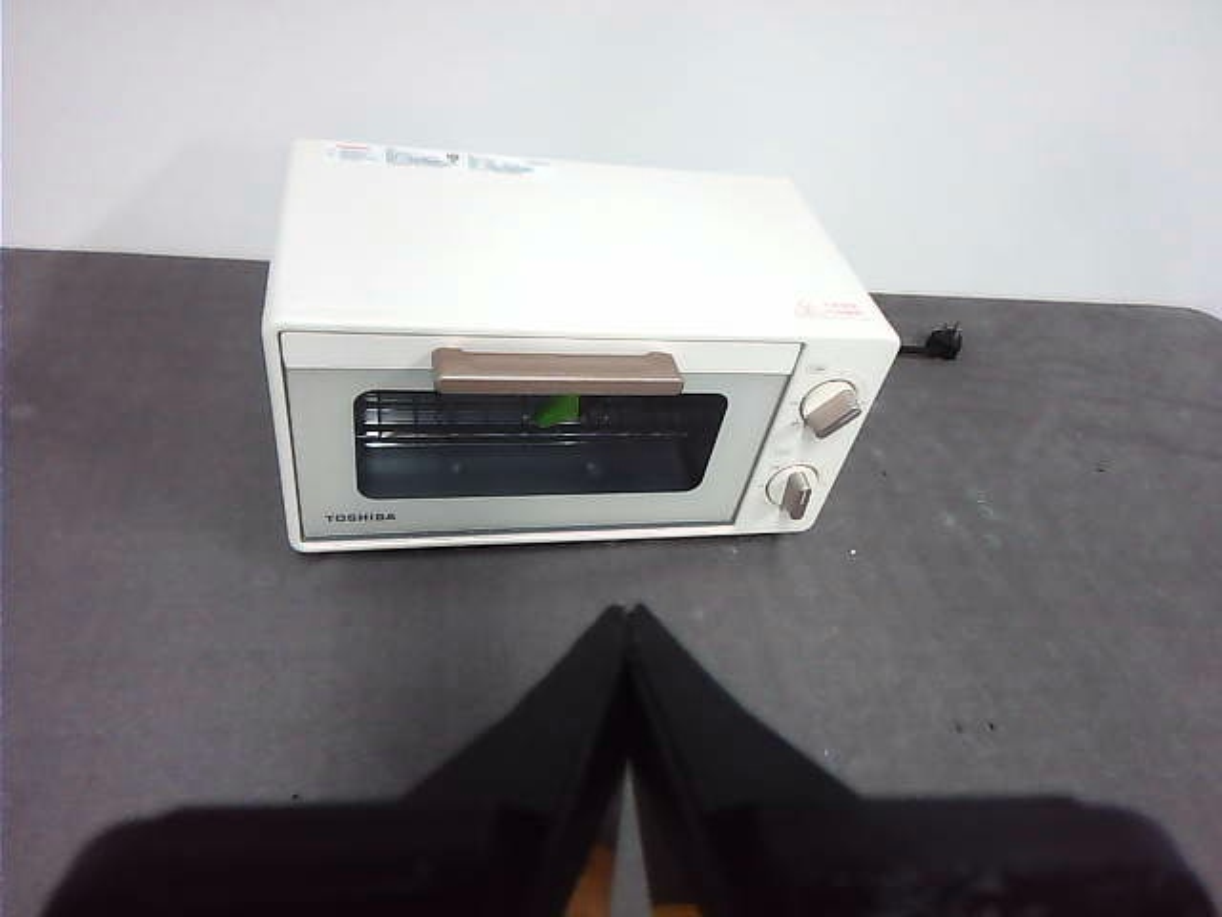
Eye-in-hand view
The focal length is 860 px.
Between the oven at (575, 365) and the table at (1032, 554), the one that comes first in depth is the oven.
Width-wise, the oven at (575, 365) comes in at 36 cm.
